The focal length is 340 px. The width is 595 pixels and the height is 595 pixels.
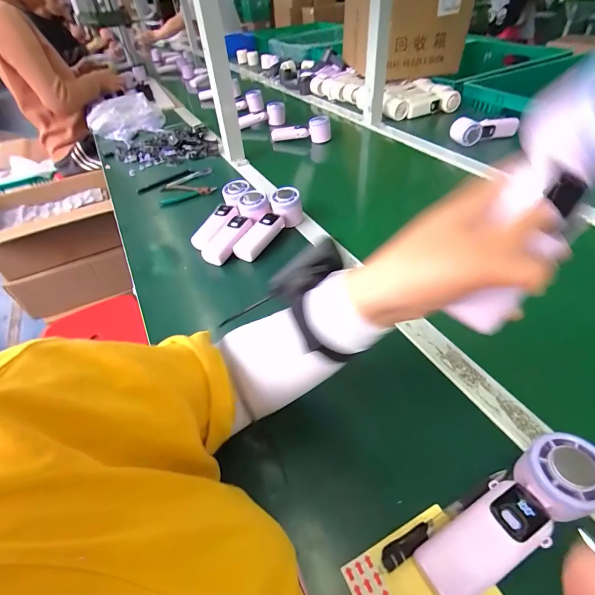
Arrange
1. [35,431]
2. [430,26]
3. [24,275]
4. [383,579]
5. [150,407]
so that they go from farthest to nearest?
[24,275] > [430,26] > [383,579] > [150,407] > [35,431]

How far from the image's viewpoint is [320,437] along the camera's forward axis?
44.2 cm

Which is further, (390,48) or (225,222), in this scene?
(390,48)

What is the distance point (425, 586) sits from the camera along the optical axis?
256mm

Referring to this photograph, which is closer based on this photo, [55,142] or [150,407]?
[150,407]

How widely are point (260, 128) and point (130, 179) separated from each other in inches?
18.03

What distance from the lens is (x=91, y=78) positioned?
151.2 cm

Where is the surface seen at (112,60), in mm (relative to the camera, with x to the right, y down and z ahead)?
(-1180, -1510, 2141)

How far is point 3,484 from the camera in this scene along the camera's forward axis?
0.15m

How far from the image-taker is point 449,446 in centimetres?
40.7

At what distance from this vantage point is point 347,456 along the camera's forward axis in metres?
0.43

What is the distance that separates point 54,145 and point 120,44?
3.324 feet

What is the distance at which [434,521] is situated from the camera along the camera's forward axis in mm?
285

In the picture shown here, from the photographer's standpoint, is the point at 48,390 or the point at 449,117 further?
the point at 449,117

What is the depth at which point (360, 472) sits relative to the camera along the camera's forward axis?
427 millimetres

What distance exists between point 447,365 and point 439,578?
20.9 centimetres

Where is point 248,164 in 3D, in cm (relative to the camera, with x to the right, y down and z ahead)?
(-12.5, -33.9, 85.9)

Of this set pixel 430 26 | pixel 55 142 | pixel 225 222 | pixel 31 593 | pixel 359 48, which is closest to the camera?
pixel 31 593

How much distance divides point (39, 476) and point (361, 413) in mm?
355

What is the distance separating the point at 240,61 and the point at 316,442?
193.7 cm

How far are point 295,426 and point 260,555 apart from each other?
0.786 ft

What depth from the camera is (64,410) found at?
182mm

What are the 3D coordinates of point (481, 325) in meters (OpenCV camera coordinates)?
(0.115, 0.017, 0.211)
